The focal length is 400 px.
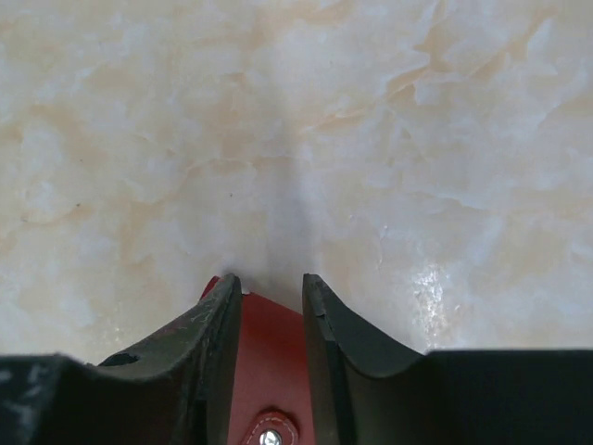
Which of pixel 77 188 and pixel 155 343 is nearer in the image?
pixel 155 343

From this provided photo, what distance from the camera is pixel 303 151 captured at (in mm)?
193

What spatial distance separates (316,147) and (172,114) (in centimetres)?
7.4

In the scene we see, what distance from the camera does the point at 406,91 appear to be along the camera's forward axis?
0.622ft

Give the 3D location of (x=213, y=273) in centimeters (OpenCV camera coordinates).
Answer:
(-4.1, 2.5, 19.6)

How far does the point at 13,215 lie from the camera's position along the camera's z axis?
8.10 inches

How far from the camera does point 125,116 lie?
0.201 m

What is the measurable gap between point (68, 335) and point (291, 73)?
175 mm

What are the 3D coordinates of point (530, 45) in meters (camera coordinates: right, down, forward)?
(0.107, -0.081, 0.185)

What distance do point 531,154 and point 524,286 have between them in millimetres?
60

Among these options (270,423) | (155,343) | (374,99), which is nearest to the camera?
(155,343)

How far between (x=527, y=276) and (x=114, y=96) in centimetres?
21.8

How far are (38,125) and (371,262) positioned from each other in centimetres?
18.5

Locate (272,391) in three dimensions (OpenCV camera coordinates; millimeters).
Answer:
(-10, 74, 174)

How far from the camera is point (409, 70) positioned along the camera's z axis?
19.0cm

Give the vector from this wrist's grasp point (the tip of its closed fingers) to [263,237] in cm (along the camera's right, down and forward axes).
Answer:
(-0.7, -1.4, 4.6)

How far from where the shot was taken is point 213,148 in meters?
0.197

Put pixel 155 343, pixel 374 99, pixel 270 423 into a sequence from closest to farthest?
pixel 155 343 → pixel 270 423 → pixel 374 99

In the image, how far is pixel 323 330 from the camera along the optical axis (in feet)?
0.299

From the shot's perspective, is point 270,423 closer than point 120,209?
Yes

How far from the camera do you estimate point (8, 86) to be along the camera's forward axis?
0.207m

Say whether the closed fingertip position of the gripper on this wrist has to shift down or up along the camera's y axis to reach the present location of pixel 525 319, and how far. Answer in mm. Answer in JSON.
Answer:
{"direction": "down", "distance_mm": 23}

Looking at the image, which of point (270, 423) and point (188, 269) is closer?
point (270, 423)

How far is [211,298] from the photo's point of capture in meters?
0.115

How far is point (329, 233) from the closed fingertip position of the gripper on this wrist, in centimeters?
5.2

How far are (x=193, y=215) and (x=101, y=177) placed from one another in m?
0.053

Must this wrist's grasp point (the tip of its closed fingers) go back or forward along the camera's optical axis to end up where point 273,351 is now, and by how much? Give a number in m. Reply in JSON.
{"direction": "forward", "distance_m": 0.028}
